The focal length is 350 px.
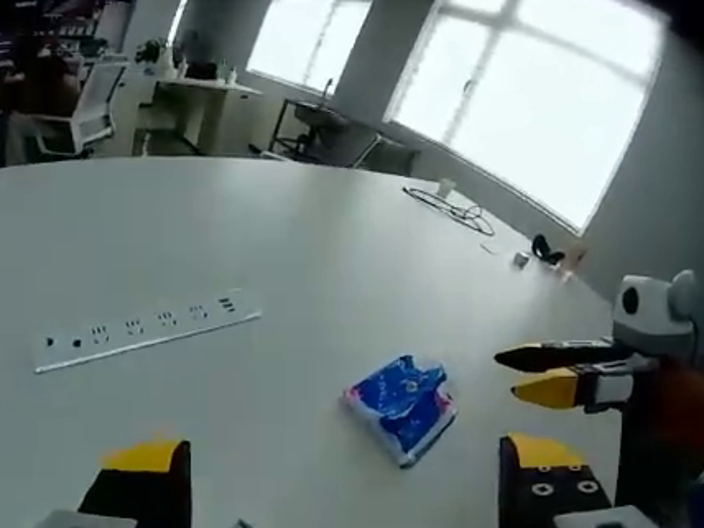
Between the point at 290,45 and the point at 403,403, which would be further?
the point at 290,45

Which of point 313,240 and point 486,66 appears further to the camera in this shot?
point 486,66

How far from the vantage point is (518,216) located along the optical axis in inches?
83.07

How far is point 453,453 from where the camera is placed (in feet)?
1.13

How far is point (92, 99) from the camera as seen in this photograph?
1496mm

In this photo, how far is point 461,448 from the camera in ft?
1.16

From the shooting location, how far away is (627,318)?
23.9cm

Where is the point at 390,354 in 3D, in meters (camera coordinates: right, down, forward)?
(0.053, 0.123, 0.463)

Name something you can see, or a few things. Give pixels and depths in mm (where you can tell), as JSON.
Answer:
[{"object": "white table", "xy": [7, 247]}, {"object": "power strip", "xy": [147, 331], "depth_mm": 330}, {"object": "blue tissue pack", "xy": [397, 405], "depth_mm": 346}]

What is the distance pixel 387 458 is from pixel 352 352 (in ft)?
0.50

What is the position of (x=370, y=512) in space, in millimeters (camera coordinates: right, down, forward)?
(18, 221, 252)

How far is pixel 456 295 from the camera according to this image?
2.310 feet

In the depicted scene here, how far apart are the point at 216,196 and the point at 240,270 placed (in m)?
0.27

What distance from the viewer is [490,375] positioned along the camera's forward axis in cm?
50.5

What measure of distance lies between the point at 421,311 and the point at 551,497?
53.4 centimetres

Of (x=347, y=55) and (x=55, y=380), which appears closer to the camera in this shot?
(x=55, y=380)

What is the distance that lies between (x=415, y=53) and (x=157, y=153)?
101.87 inches

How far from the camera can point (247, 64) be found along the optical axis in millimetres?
3861
